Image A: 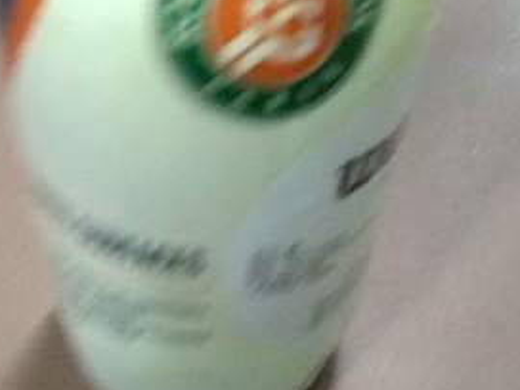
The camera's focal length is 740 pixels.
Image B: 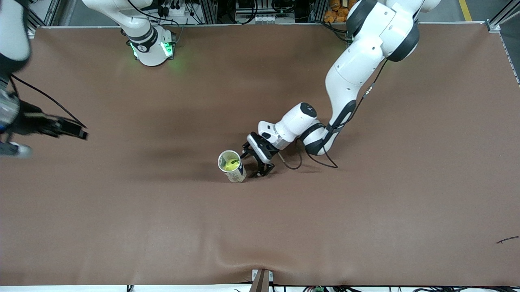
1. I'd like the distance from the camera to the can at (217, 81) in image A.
9.5 cm.
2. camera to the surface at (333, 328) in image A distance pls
16.5 cm.
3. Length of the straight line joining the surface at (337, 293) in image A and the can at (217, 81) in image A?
6.7 cm.
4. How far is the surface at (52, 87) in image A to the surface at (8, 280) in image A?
10.6 cm.
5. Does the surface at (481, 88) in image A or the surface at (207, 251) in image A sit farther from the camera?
The surface at (481, 88) in image A.
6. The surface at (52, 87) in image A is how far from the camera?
10.4 cm.
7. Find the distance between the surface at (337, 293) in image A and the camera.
14.9 cm.
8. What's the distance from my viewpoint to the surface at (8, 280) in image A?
19.5 cm.
